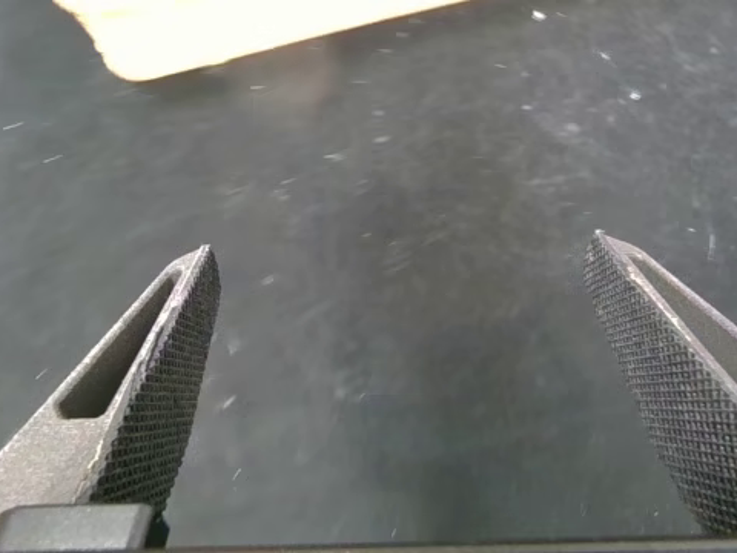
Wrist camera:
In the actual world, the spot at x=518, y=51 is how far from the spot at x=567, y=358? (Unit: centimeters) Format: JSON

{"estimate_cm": 21.8}

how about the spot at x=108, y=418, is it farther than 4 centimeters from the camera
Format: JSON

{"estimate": true}

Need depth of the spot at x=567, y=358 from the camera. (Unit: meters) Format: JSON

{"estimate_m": 0.299}

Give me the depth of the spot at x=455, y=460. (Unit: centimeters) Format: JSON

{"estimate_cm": 28.4}

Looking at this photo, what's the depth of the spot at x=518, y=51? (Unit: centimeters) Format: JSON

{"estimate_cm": 35.4}

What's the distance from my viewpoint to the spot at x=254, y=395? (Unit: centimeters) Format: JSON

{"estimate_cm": 29.3}

